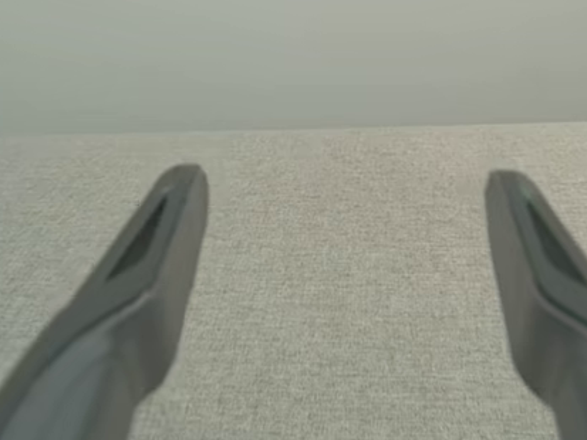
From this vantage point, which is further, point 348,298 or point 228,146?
point 228,146

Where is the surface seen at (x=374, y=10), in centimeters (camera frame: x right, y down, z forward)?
(7.5, -19.4, 62.7)

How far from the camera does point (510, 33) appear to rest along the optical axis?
0.618 meters

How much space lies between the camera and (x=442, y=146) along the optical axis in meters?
0.442

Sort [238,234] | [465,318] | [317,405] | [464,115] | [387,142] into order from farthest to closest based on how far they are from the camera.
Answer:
1. [464,115]
2. [387,142]
3. [238,234]
4. [465,318]
5. [317,405]

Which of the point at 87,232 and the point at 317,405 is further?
the point at 87,232

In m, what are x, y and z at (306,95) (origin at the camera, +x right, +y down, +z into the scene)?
(0.013, -0.125, 0.693)

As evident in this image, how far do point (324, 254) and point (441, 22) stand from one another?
0.361 metres

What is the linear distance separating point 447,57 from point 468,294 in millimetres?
384

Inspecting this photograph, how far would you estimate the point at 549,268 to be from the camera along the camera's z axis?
0.282 feet

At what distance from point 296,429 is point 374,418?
0.094 feet

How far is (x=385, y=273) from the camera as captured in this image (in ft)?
1.081

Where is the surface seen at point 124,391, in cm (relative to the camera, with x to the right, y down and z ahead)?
(-1.9, 1.9, 8.2)

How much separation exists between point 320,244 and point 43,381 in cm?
28.1

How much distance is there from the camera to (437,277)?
1.066 ft

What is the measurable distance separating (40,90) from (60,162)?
32.6 cm

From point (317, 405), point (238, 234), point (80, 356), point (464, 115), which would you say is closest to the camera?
point (80, 356)

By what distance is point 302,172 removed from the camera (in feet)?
1.376

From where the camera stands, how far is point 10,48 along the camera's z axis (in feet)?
2.370

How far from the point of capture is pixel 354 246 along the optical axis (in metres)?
0.351

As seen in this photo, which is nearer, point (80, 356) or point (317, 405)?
point (80, 356)

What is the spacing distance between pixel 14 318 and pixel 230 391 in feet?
0.372

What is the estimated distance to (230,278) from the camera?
336 millimetres
